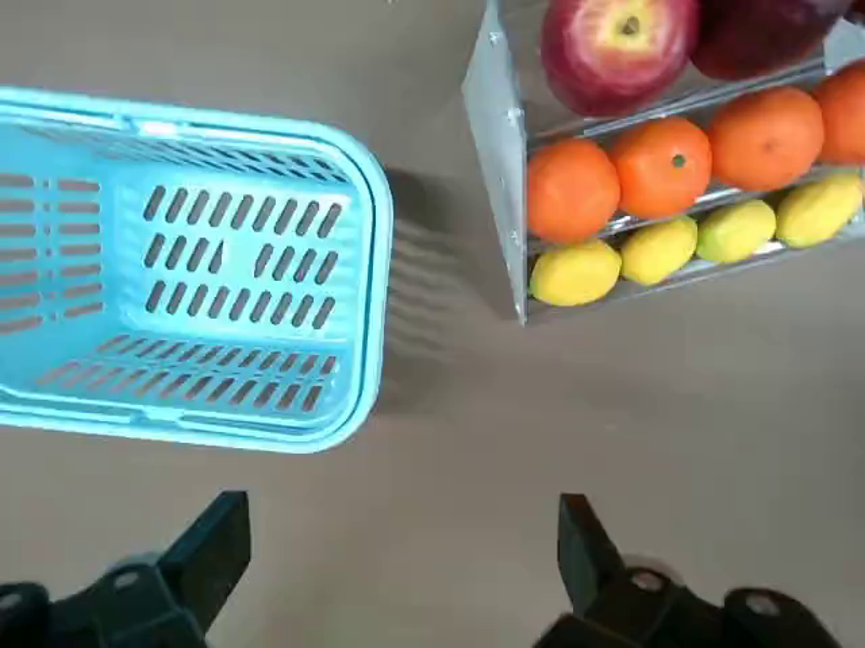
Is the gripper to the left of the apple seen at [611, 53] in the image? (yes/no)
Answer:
yes
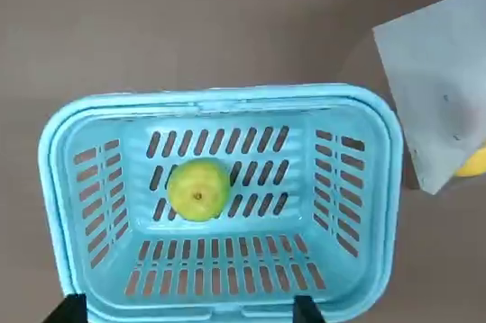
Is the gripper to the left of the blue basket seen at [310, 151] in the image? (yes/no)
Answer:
yes
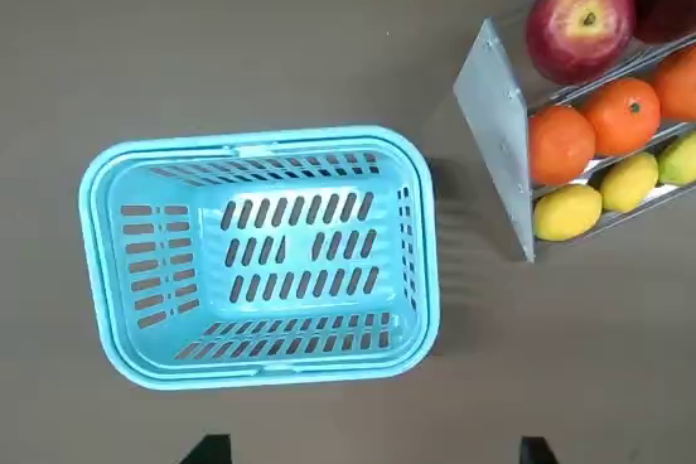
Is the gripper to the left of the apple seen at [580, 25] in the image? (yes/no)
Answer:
yes
